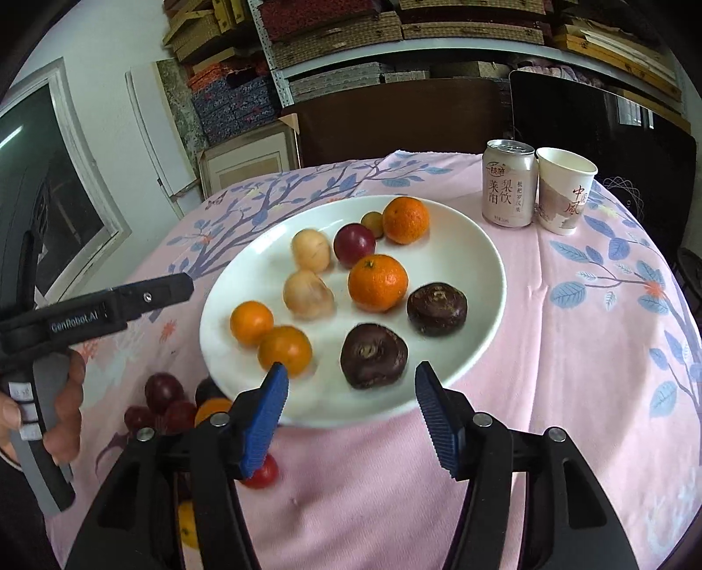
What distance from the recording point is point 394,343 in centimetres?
16.1

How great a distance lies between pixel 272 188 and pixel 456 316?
44.6 cm

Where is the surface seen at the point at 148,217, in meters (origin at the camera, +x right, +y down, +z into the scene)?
(-1.031, -0.411, 1.035)

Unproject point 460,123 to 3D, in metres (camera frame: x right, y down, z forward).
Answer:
(0.390, -0.636, 0.773)

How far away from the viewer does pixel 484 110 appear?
70.3 cm

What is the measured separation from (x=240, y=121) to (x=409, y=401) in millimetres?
1502

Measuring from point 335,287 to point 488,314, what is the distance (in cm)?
13.5

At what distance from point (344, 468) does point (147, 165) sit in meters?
1.517

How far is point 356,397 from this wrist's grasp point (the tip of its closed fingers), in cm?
4.0

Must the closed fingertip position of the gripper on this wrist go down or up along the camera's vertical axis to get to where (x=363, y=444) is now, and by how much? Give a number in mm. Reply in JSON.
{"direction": "down", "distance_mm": 52}

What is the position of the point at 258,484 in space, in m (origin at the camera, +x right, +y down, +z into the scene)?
(-0.055, 0.108, 0.123)

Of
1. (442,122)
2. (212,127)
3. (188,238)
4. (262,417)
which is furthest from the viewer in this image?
(212,127)

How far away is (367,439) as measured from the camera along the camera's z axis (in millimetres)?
149

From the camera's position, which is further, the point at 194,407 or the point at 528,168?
the point at 528,168

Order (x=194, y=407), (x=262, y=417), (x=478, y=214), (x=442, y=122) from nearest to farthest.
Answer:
(x=262, y=417)
(x=194, y=407)
(x=478, y=214)
(x=442, y=122)

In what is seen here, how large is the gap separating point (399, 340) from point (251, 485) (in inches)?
5.09

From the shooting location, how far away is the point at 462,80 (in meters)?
0.655

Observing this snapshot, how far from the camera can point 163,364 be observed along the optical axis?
0.754 ft

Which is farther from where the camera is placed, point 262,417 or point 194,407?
point 194,407

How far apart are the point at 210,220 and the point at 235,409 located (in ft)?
1.657

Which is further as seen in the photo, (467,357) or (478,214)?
(478,214)

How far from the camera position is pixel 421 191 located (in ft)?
1.137

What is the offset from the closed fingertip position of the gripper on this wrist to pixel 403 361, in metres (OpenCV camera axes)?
(0.029, 0.000, 0.027)

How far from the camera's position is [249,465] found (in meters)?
0.064

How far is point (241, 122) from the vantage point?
43.10 inches

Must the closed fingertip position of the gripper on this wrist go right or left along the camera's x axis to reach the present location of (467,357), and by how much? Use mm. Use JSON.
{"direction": "right", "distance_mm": 62}

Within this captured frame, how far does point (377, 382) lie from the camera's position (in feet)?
0.502
